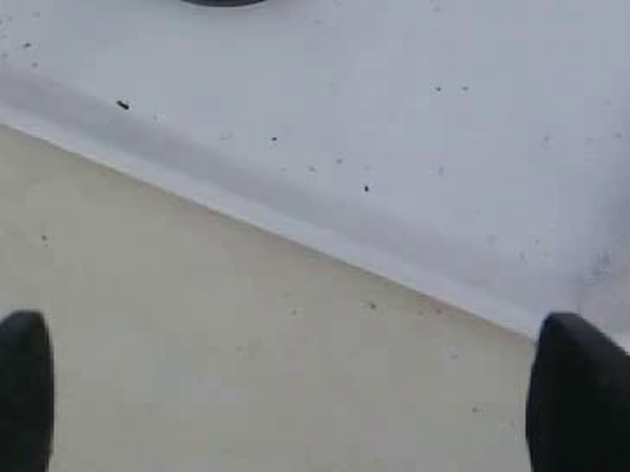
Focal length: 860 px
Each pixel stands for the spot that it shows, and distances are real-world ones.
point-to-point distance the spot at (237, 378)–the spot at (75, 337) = 6cm
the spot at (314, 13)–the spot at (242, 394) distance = 12cm
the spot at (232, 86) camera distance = 28cm
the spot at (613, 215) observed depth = 26cm
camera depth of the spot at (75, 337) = 28cm
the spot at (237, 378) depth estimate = 28cm
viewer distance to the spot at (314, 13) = 28cm
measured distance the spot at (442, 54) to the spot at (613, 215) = 7cm
